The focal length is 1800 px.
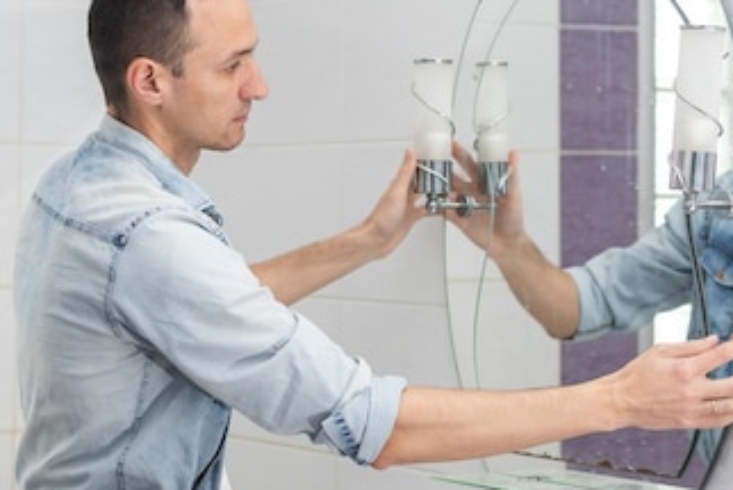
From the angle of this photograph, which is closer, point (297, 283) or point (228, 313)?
point (228, 313)

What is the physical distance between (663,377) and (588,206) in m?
0.38

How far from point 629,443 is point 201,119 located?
0.68 m

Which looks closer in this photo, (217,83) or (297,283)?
(217,83)

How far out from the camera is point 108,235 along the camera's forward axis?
6.87 feet

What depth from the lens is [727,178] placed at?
2.22 metres

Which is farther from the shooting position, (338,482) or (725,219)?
(338,482)

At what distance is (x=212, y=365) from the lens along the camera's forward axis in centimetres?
205

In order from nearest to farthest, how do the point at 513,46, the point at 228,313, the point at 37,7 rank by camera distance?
the point at 228,313
the point at 513,46
the point at 37,7

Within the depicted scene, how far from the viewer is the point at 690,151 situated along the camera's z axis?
2.24 meters

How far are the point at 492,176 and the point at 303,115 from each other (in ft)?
1.84

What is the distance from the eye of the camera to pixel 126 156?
7.28ft

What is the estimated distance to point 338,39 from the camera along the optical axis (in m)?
2.95

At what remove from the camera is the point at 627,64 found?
7.73 ft

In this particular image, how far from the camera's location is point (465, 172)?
261 centimetres

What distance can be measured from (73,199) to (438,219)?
711 mm

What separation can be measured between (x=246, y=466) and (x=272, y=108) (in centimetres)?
63

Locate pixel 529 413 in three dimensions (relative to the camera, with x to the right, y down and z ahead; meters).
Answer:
(0.18, 0.19, 2.06)

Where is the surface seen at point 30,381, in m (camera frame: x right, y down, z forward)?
(-0.42, 0.17, 2.23)

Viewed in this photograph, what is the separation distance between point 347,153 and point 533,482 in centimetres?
72

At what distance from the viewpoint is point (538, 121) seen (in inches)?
98.1

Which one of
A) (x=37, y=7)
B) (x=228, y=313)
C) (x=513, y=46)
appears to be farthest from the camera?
(x=37, y=7)

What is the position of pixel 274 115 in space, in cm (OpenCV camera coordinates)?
(-16, -22, 311)
